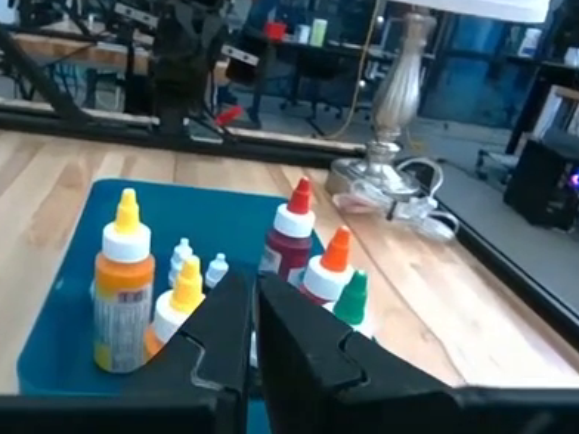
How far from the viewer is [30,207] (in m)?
0.464

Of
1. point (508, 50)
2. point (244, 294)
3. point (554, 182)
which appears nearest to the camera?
point (244, 294)

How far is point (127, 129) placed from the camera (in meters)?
0.709

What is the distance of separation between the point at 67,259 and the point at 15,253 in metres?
0.127

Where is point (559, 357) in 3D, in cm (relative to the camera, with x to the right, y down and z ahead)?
(22.1, 11.8, 43.7)

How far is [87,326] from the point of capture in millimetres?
319

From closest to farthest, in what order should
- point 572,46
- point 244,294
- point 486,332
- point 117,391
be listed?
1. point 244,294
2. point 117,391
3. point 486,332
4. point 572,46

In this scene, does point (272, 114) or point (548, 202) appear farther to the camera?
point (272, 114)

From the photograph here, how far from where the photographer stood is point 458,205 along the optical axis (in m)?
3.653

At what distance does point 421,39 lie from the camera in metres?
0.620

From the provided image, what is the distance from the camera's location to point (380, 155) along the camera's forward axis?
678 mm

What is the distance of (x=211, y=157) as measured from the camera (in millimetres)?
733

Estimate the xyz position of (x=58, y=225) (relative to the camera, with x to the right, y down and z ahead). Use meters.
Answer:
(-0.227, 0.008, 0.443)

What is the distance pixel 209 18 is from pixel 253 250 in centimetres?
25.0

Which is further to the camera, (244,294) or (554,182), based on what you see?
(554,182)

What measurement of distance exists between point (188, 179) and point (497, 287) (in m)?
0.380

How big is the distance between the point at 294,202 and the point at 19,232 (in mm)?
269

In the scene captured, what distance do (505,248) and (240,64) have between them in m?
2.914

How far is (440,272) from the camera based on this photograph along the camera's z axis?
21.10 inches

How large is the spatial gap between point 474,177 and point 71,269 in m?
4.473

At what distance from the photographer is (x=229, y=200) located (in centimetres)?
43.7

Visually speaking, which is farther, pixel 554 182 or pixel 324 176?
pixel 554 182

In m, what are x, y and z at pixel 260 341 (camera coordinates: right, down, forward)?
(-0.006, 0.025, 0.096)
